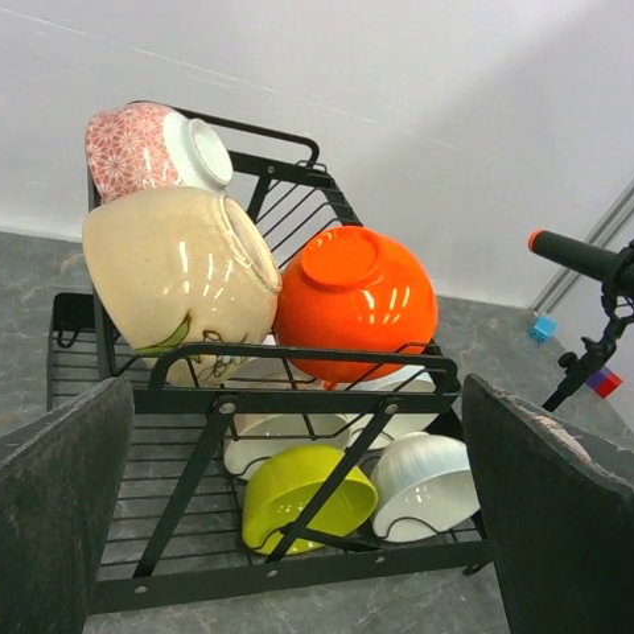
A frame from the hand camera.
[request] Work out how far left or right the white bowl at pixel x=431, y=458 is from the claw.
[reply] Right 11.2cm.
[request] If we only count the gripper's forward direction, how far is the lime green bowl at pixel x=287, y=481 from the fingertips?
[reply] About 9.9cm.
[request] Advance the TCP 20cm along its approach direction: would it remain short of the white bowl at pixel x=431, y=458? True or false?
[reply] False.
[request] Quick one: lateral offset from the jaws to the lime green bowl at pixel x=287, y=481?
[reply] Left 0.8cm.
